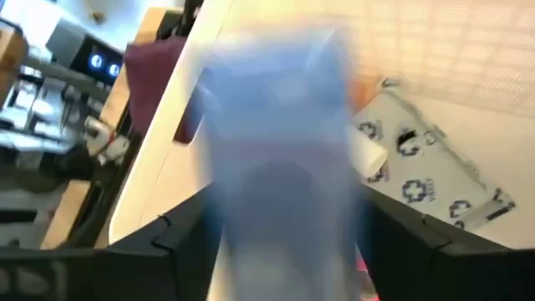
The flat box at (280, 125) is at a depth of 8 centimetres.
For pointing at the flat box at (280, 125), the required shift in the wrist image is up.
